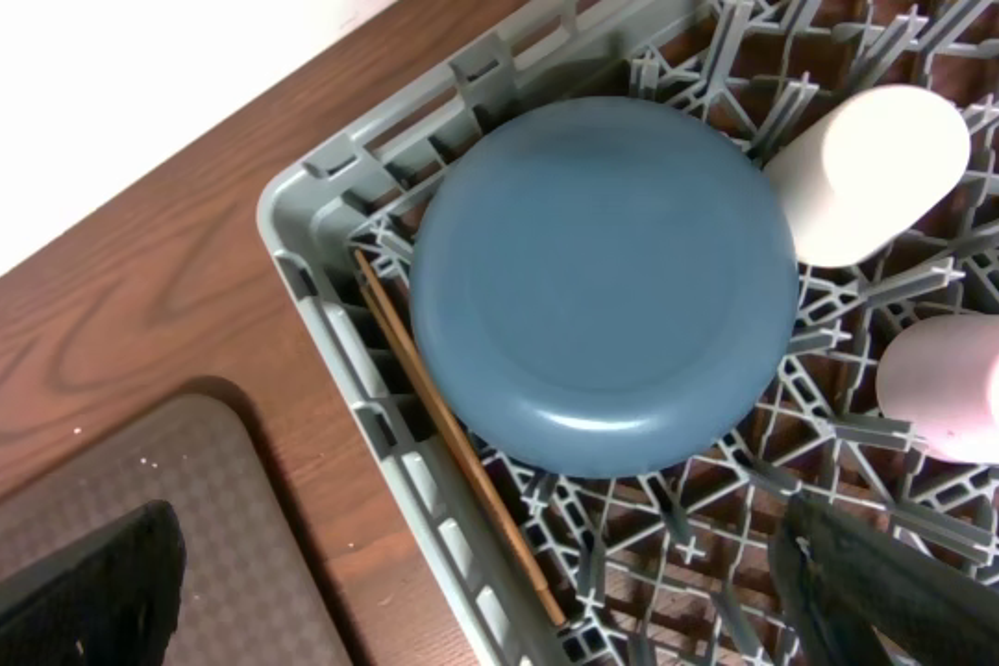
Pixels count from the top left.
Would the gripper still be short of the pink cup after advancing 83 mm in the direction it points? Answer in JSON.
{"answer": true}

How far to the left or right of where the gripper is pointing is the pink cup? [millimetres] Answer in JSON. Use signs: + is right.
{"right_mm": 212}

